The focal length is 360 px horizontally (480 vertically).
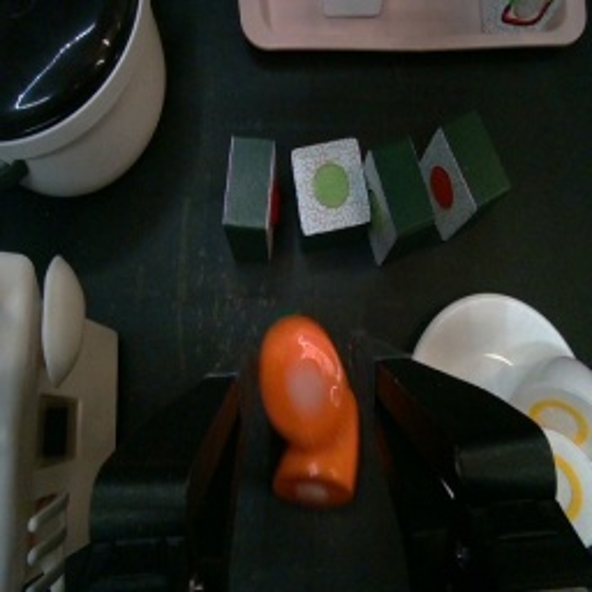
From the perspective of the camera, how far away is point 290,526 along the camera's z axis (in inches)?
7.52

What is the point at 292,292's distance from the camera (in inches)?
8.29

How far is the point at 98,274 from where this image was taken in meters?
0.210

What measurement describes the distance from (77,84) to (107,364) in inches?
3.92

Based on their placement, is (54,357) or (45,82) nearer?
(54,357)

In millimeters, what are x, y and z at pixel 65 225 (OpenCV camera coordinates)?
(-138, -33, 214)

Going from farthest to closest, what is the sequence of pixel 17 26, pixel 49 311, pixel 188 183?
pixel 188 183 > pixel 17 26 > pixel 49 311

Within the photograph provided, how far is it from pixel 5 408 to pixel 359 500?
0.160 metres

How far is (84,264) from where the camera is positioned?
0.691ft

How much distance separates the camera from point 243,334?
0.206m

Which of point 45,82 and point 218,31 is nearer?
point 45,82

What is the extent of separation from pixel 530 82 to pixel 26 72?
28.3 centimetres

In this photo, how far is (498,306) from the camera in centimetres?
20.5

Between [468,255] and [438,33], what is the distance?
116 mm

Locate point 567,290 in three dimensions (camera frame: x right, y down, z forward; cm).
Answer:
(16.2, -0.4, 21.4)

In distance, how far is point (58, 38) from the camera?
0.156m

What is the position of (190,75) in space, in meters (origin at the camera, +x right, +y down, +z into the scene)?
(-0.068, -0.108, 0.231)

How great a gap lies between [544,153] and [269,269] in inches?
7.20

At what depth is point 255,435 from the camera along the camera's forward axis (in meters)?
0.198

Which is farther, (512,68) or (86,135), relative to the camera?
(512,68)

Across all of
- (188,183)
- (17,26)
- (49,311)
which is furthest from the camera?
(188,183)

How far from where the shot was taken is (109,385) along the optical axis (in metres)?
0.184

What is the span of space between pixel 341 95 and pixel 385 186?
7.4 cm
